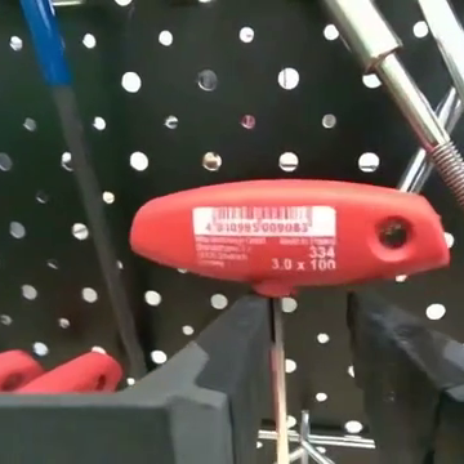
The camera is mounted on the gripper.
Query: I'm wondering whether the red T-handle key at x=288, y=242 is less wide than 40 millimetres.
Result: Yes.
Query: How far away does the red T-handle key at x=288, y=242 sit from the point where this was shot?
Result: Approx. 91 millimetres.
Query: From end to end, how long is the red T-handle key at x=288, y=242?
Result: Approx. 72 millimetres.
